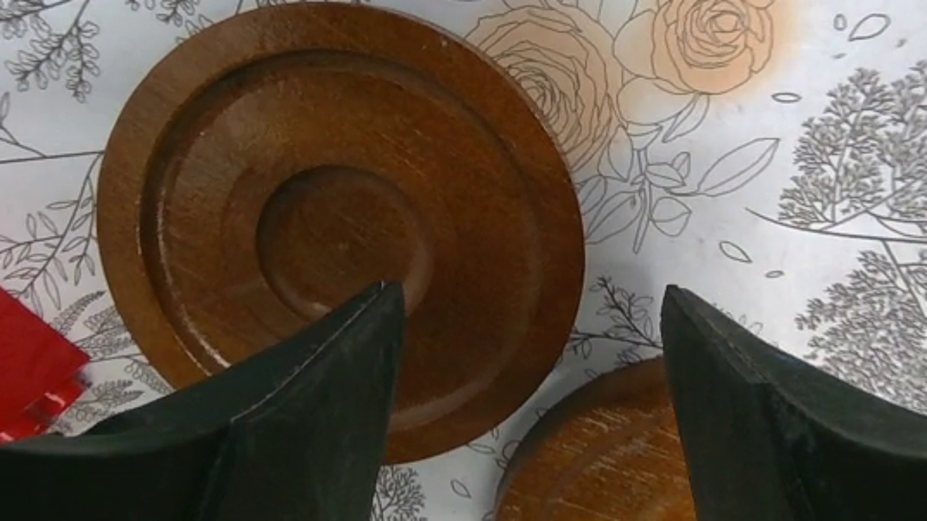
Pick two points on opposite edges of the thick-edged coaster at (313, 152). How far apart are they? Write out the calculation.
Physical span: about 10.8 cm
Edges: (110, 137), (577, 302)
Apparent span = sqrt((577 - 110)^2 + (302 - 137)^2) = 495 px
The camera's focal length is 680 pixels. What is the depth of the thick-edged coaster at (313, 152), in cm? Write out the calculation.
Distance from the camera = focal length * physical span / apparent span = 680 * 10.8 / 495 = 14.8 cm
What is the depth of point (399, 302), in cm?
14.6
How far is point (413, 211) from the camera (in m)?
0.150
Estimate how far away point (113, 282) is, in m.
0.154
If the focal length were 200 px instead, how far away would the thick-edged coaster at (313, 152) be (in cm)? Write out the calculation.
Distance from the camera = focal length * physical span / apparent span = 200 * 10.8 / 495 = 4.4 cm
